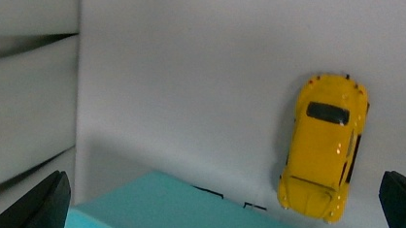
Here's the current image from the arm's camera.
(1) How broad is the toy at column 324, row 146?
Solution: ~1.7 inches
(2) How long is the toy at column 324, row 146, as best you can tell?
Solution: ~3.9 inches
(3) what depth is the toy at column 324, row 146 at
Solution: ~9.5 inches
